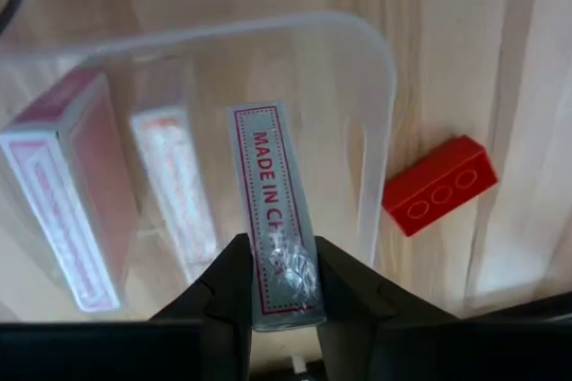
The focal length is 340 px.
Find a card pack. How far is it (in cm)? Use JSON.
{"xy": [271, 213], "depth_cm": 9.3}
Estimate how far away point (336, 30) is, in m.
0.170
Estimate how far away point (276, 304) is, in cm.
8.3
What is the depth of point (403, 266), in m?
0.283
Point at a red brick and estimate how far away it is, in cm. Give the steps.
Location: (440, 184)
Endpoints: (388, 213), (486, 153)
Size in the image = sqrt((486 - 388)**2 + (213 - 153)**2) = 115 px
True size ~ 6.6 cm
Distance from the camera = focal length * true size / size in the image = 340 * 6.6 / 115 = 19.5 cm
